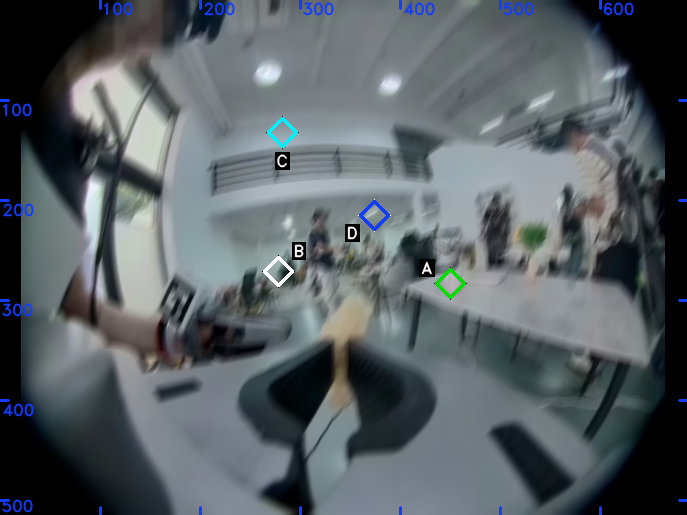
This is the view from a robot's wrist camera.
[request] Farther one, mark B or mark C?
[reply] Mark B.
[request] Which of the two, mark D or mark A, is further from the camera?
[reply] Mark D.
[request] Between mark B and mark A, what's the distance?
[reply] 16 ft.
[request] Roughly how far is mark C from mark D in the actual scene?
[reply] 12 ft.
